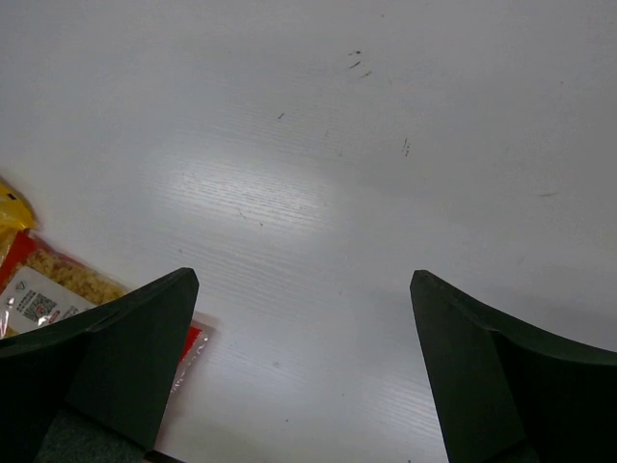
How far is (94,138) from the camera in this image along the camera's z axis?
0.390 m

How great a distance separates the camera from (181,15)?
1.234 feet

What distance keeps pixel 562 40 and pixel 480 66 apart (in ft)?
0.217

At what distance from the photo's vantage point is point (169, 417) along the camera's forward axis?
36.3 cm

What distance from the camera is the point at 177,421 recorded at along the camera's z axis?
36.1cm

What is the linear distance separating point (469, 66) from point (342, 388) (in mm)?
300

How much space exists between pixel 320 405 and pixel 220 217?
0.638 ft

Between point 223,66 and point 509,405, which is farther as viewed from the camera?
point 223,66

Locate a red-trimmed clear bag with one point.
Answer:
(53, 285)

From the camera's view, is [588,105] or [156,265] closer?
[588,105]

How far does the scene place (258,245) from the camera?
1.153 ft

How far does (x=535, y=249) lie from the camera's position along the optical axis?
0.307m

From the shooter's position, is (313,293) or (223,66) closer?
(313,293)

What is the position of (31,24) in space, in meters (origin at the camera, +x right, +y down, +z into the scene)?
(-0.314, -0.224, 0.412)

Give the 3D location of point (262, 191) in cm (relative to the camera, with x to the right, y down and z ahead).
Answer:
(-5.1, -3.5, 35.3)

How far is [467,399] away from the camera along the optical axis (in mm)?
95

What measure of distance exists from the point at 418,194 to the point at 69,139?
1.187 feet

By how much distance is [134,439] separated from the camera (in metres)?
0.101
